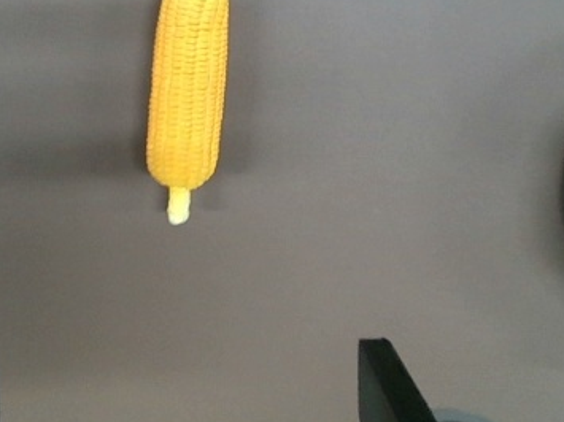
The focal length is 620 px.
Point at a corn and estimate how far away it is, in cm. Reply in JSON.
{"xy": [189, 51], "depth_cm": 38.0}
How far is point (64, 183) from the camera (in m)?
0.444
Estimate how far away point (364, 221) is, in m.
0.453
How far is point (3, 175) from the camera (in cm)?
44.3
